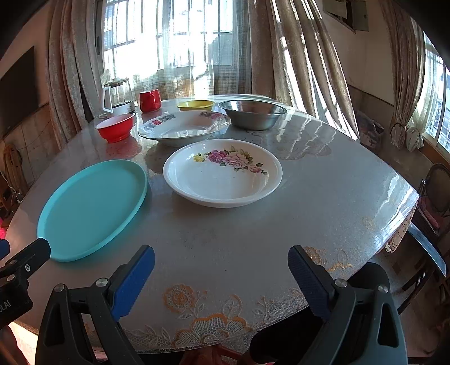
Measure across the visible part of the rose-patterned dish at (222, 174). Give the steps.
Actual size ≈ 14.7 cm
Edge pixels: (162, 173), (283, 173)
Apparent size = 283 - 162 = 121 px
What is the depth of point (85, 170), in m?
0.238
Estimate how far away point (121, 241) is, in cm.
15.6
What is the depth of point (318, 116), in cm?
92.2
